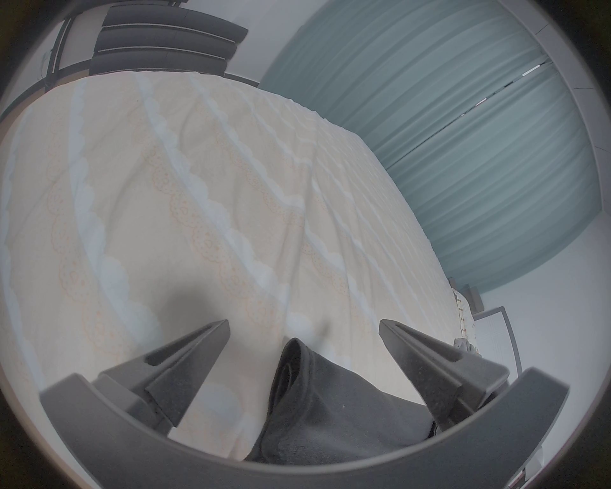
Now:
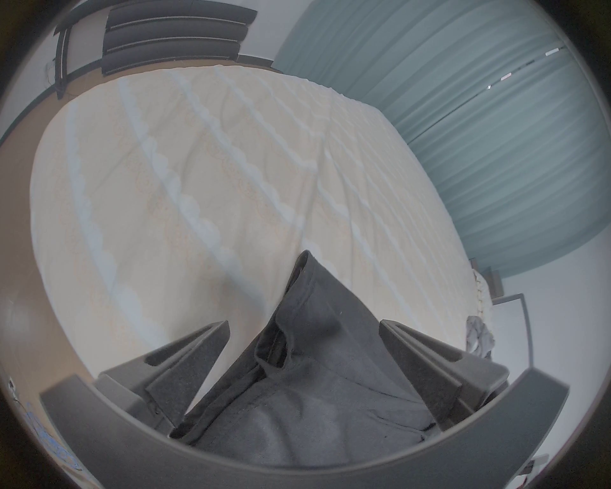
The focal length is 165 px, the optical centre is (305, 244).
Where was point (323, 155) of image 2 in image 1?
[311, 188]
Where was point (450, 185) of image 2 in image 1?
[428, 207]
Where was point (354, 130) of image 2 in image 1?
[340, 157]
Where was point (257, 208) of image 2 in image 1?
[220, 275]
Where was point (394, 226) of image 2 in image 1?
[388, 266]
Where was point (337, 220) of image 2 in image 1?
[331, 275]
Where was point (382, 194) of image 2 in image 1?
[373, 231]
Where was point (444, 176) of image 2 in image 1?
[421, 201]
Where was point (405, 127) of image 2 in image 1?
[384, 153]
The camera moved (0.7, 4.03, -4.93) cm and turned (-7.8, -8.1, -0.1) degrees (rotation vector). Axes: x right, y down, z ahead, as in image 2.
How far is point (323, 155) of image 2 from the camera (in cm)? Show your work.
In image 1: (311, 188)
Lens distortion: too large to triangulate
Depth by eye ≈ 24.5 cm
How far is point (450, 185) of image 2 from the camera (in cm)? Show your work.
In image 1: (428, 207)
Lens distortion: too large to triangulate
Depth by eye ≈ 103.9 cm
